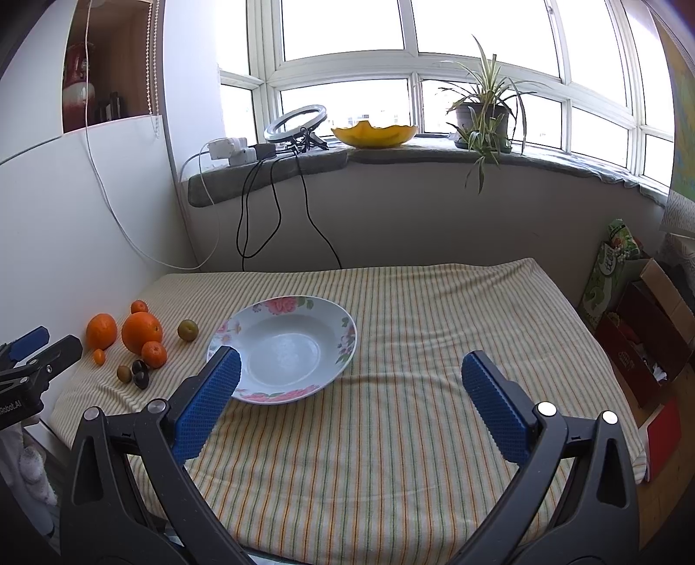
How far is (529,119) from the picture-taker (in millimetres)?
995

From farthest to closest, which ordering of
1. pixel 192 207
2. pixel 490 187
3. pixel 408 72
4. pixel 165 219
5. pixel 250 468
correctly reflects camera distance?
pixel 408 72, pixel 192 207, pixel 165 219, pixel 490 187, pixel 250 468

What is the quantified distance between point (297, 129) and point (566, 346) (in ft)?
2.961

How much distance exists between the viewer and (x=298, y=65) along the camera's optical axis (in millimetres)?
972

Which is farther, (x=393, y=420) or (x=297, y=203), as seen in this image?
(x=297, y=203)

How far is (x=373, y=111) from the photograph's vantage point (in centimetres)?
111.1

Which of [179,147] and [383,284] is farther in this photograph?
[179,147]

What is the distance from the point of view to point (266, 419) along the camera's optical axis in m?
0.229

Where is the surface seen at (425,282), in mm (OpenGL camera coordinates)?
(122, -12, -415)

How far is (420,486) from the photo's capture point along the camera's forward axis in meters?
0.159

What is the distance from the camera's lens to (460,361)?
272mm

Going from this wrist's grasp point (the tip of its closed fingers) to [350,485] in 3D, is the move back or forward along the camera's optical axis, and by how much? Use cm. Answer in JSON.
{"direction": "forward", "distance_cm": 3.9}

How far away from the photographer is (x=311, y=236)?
1.957ft

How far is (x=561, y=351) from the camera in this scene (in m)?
0.245

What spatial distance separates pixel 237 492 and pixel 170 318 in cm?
33.2

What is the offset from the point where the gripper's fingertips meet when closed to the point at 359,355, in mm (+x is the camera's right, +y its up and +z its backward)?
(11, -57, -171)

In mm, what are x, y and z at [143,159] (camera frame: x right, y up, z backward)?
(-481, 270, -445)

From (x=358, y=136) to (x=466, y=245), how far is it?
1.111 ft

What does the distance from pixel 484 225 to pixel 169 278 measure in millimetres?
726

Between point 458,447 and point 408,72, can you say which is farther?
point 408,72

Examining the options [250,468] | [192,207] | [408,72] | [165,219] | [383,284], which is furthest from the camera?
[408,72]

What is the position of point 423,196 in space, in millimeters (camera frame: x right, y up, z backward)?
(155, 163, -529)

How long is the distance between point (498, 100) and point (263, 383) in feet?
2.125

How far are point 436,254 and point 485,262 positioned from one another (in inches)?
5.22

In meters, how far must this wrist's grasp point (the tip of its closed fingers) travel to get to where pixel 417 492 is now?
0.150

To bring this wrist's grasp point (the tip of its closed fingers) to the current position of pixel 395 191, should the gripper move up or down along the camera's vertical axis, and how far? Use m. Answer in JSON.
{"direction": "up", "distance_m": 0.209}

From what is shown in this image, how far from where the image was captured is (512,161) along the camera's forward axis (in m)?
0.462
